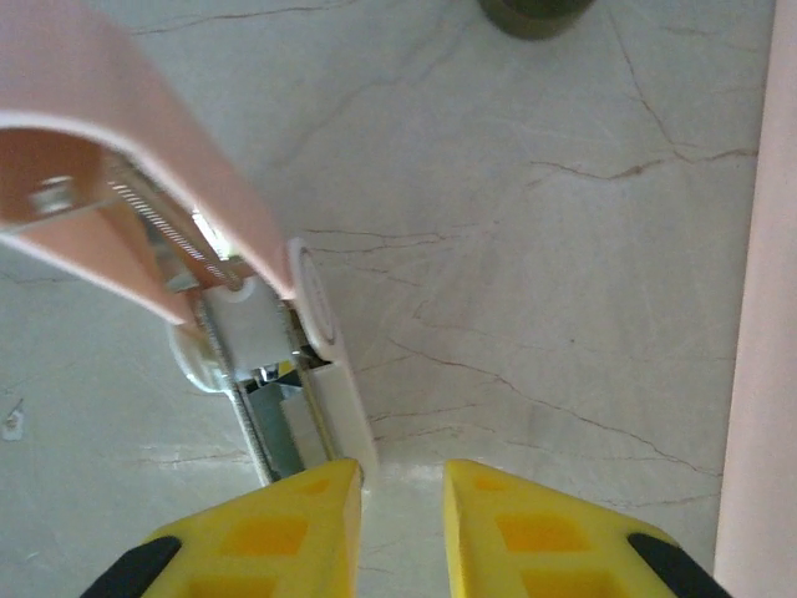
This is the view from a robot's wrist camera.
The lateral correction needed for the small pink oblong stapler is to the left.
To bring the jaws onto the small pink oblong stapler vertically in the wrist view, the gripper should travel 6 centimetres up.
